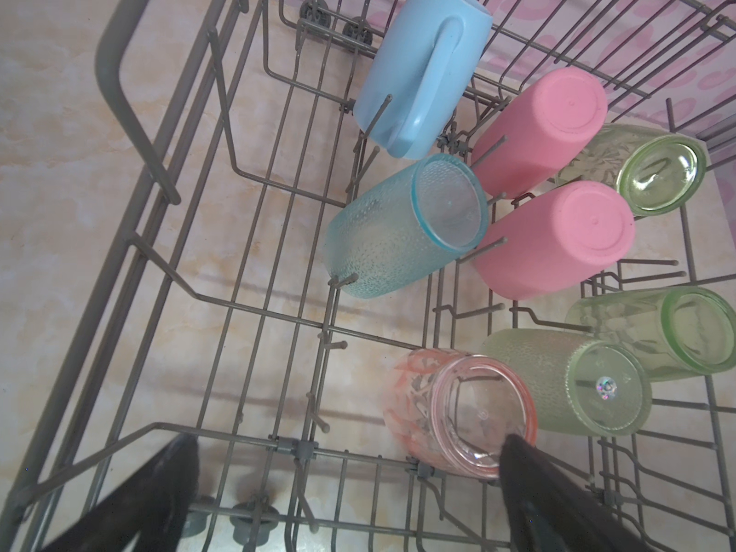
> Based on the image, should the gripper go right or left to line up with the light-blue mug?
right
> I need the teal tumbler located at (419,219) lined up with the gripper without moving the gripper. Should I move it left or right, as it appears in the image?
left
> is the dish rack located at (327,29) left of my fingertips? Yes or no?
yes
> fingertips short of the light-blue mug after moving the gripper 12 cm forward? Yes or no?
yes
> Within the camera frame, is the teal tumbler situated up or down from the light-blue mug?
down
> Looking at the dish rack located at (327,29), would the teal tumbler have to come closer to the camera or go farther from it to end up there?
farther
